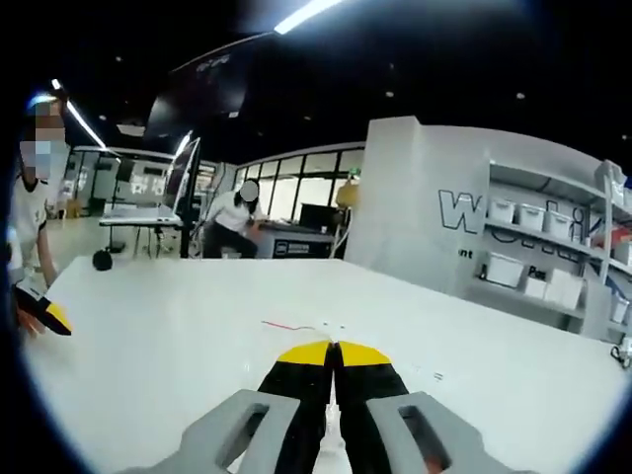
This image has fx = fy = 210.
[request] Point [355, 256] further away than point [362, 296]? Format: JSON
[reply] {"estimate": true}
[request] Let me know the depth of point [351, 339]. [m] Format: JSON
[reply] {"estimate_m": 0.35}
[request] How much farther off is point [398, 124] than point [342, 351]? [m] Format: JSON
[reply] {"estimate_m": 2.42}
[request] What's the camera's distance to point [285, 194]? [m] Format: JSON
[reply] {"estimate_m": 4.86}
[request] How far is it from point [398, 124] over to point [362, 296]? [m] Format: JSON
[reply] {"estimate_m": 2.85}
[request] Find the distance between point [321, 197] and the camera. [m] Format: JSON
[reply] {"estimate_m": 4.25}
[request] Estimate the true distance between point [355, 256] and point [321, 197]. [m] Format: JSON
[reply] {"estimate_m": 1.85}
